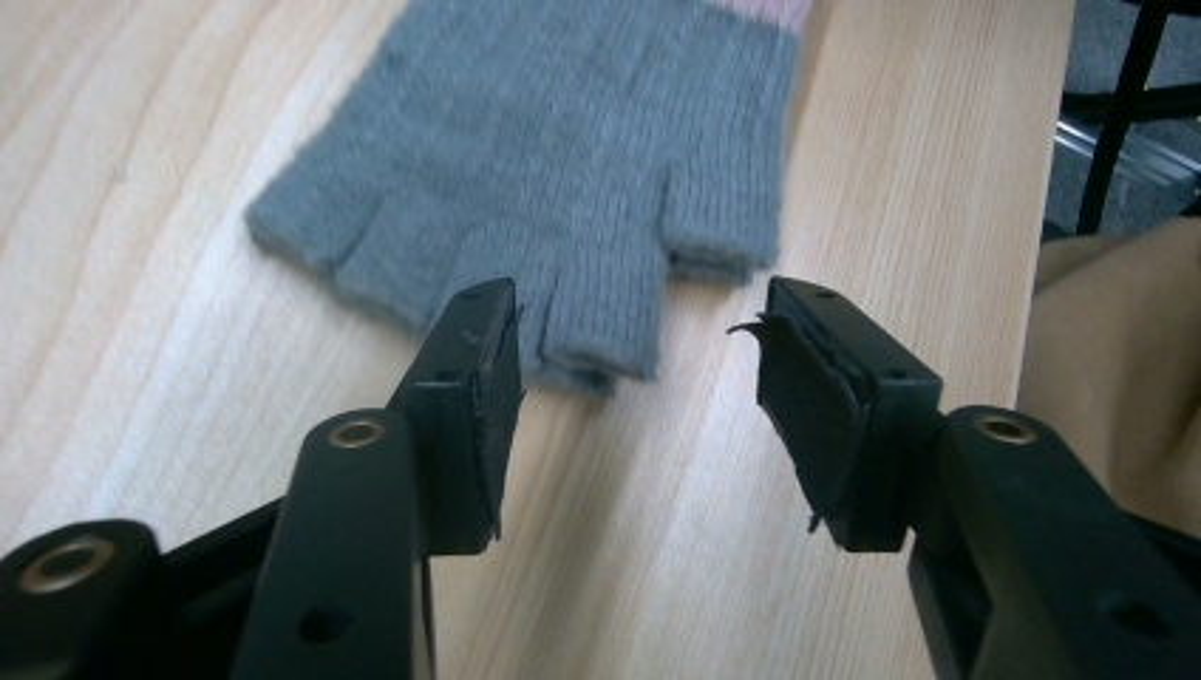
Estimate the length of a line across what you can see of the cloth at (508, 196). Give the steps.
Real span: about 12.8 cm
Edges: (259, 196), (777, 196)
Span in pixels = 777 - 259 = 518 px
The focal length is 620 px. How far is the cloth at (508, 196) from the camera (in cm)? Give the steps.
Distance from the camera = focal length * real span / span in pixels = 620 * 12.8 / 518 = 15.3 cm
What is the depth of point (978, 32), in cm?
20.2
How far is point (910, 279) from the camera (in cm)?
17.3
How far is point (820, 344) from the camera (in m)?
0.090
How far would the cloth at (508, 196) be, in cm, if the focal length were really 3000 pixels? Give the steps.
Distance from the camera = focal length * real span / span in pixels = 3000 * 12.8 / 518 = 74.1 cm
